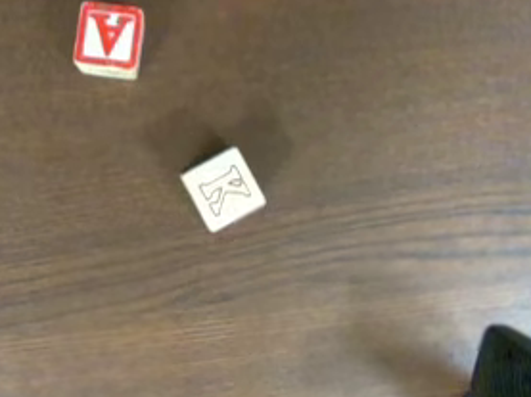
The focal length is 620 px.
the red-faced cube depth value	29.5 cm
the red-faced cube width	3.3 cm
